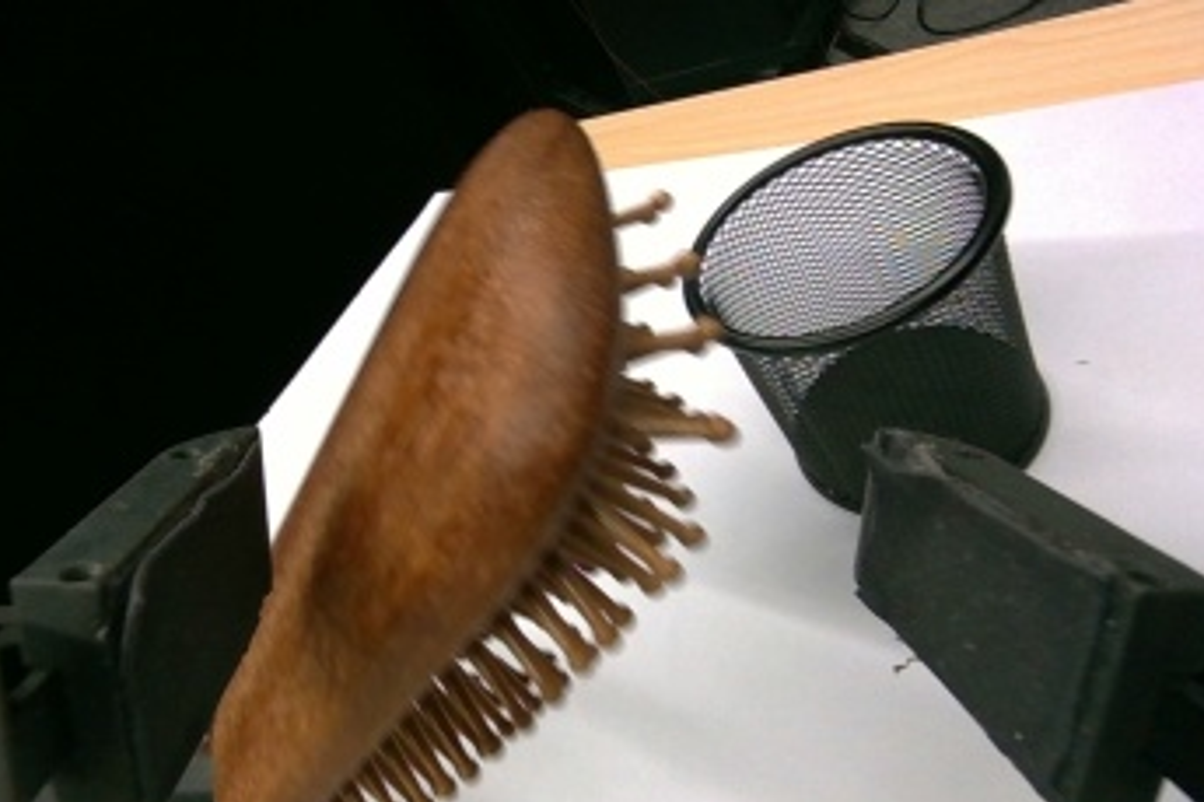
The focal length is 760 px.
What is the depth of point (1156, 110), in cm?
29.1
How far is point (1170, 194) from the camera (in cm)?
26.7
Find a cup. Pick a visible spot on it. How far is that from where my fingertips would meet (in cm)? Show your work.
Where the fingertips would meet: pixel (556, 463), depth: about 11.2 cm
Cup: pixel (855, 288), depth: about 26.2 cm
Forward = object depth - fingertip depth = 26.2 - 11.2 = 15.0 cm
Right of the fingertips: about 11.5 cm
Down from the fingertips: about -5.1 cm
Total distance = sqrt(forward^2 + right^2 + down^2) = sqrt(15.0^2 + 11.5^2 + (-5.1)^2) = 19.6 cm
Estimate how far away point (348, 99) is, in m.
1.457
